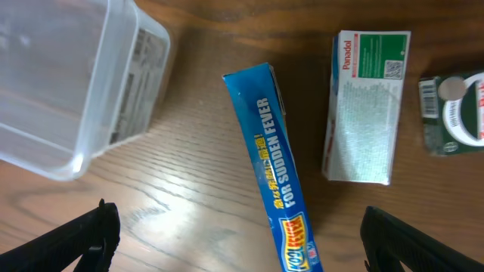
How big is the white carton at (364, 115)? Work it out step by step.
Actual span ~ 11.6 cm
Edge pixels: (359, 181), (372, 32)
Apparent span = sqrt((372 - 359)**2 + (181 - 32)**2) = 150 px
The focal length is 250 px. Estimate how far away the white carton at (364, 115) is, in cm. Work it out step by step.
Distance from the camera = focal length * actual span / apparent span = 250 * 11.6 / 150 = 19.3 cm
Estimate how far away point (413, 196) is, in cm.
22.2
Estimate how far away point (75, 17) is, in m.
0.24
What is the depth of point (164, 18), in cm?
22.8
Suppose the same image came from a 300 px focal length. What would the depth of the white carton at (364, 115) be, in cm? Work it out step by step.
Distance from the camera = focal length * actual span / apparent span = 300 * 11.6 / 150 = 23.2 cm
